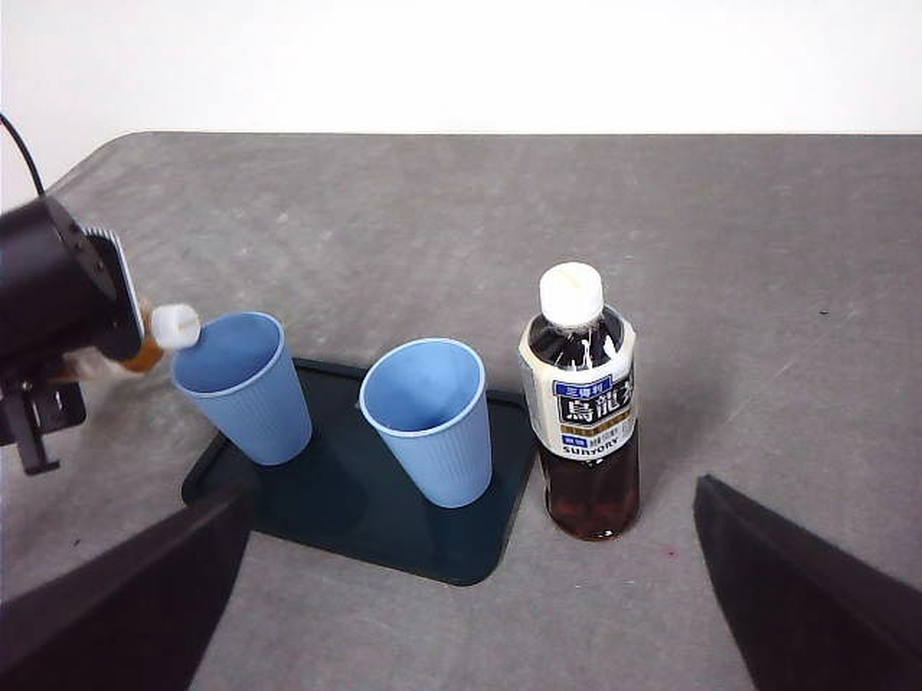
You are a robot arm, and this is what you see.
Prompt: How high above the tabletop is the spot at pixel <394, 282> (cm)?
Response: 0.0 cm

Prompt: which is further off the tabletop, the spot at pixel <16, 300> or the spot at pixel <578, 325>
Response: The spot at pixel <16, 300>

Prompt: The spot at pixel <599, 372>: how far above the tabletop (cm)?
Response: 16.7 cm

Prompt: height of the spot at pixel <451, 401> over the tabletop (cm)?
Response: 5.8 cm

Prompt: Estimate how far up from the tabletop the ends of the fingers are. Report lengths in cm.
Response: 31.2 cm

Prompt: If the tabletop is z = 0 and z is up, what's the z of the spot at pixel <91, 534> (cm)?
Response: 0.0 cm

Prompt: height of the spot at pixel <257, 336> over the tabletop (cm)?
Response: 9.3 cm

